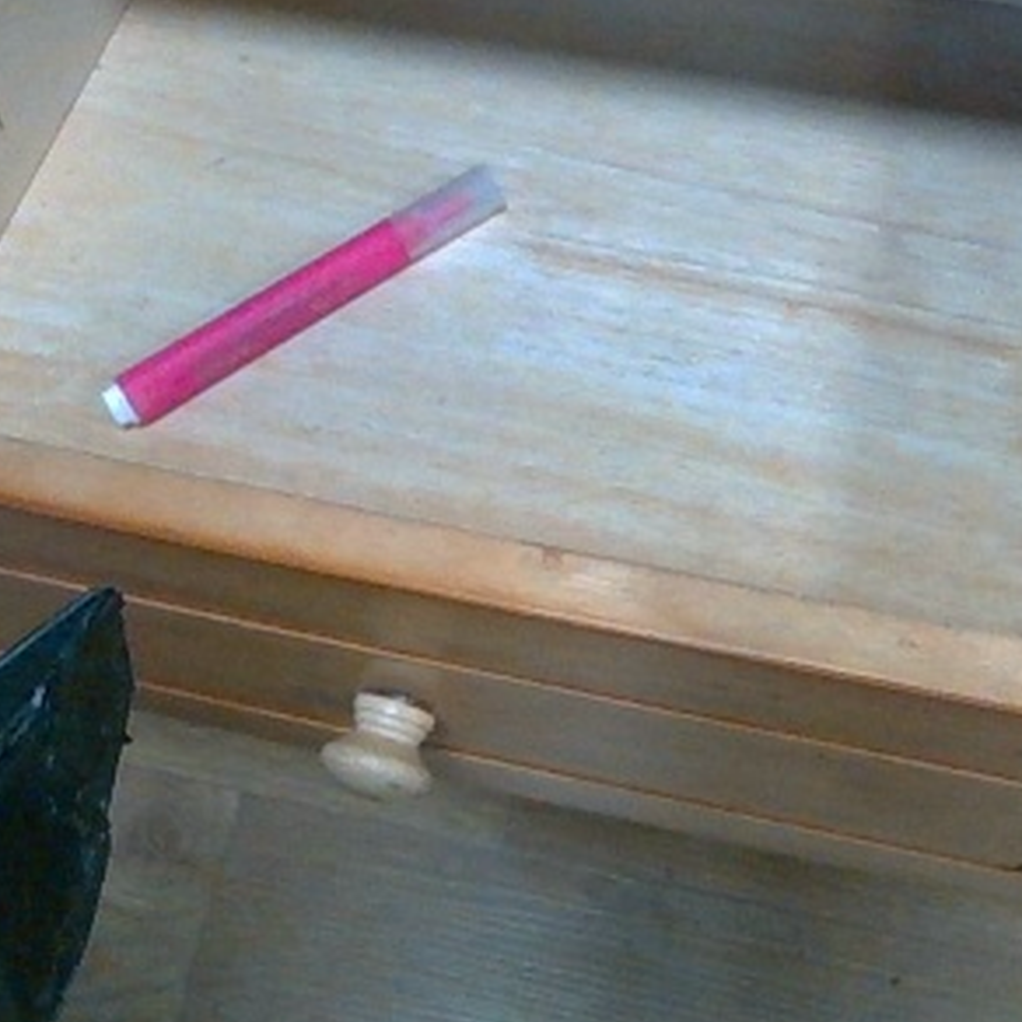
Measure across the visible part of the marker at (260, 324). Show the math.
True span: about 12.9 cm
Edge pixels: (109, 415), (494, 184)
Span in pixels = sqrt((494 - 109)^2 + (415 - 184)^2) = 449 px
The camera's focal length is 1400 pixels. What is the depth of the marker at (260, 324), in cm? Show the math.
Distance from the camera = focal length * true span / span in pixels = 1400 * 12.9 / 449 = 40.2 cm
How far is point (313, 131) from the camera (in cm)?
44.4
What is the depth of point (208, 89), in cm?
45.4
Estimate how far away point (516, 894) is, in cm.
59.2
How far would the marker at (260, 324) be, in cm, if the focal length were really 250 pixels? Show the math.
Distance from the camera = focal length * true span / span in pixels = 250 * 12.9 / 449 = 7.2 cm
